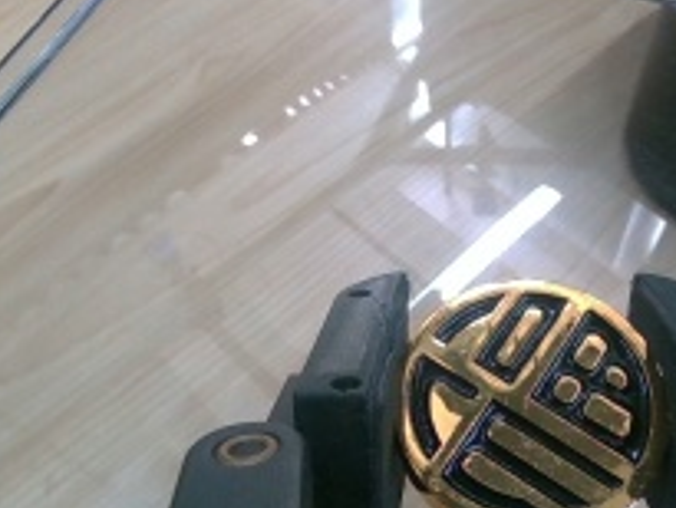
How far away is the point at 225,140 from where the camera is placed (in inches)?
10.76

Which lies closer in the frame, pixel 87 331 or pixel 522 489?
pixel 522 489

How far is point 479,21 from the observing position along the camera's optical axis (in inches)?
11.64

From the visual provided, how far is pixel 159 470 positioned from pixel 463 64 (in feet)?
0.60

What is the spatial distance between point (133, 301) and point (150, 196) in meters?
0.04

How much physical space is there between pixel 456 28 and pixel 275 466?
0.26 m

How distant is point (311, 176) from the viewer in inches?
10.19

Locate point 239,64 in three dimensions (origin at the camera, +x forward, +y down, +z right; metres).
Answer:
(0.295, -0.073, -0.037)

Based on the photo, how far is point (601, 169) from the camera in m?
0.25

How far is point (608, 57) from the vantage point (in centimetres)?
27.7

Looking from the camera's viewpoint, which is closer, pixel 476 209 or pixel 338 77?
pixel 476 209

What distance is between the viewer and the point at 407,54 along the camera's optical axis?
28.9cm

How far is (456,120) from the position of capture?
0.27 m

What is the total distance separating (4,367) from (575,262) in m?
0.18

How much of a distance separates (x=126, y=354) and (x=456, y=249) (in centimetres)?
10.8

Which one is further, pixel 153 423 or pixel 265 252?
pixel 265 252

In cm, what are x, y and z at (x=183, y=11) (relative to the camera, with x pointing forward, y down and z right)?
(31.6, -9.9, -6.2)

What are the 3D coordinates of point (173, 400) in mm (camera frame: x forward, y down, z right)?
(217, 43, -47)

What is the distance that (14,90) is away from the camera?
29.9 cm

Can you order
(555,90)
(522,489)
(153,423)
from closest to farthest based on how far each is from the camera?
(522,489) → (153,423) → (555,90)

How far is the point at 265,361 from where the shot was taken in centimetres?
22.0

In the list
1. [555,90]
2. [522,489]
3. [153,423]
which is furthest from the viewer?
[555,90]

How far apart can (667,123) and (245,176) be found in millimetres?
143
